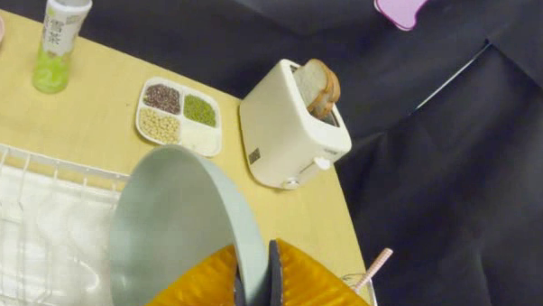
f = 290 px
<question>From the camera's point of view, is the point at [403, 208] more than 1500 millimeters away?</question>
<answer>nope</answer>
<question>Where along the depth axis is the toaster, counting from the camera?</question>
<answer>approx. 491 millimeters</answer>
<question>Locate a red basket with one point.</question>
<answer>not visible</answer>
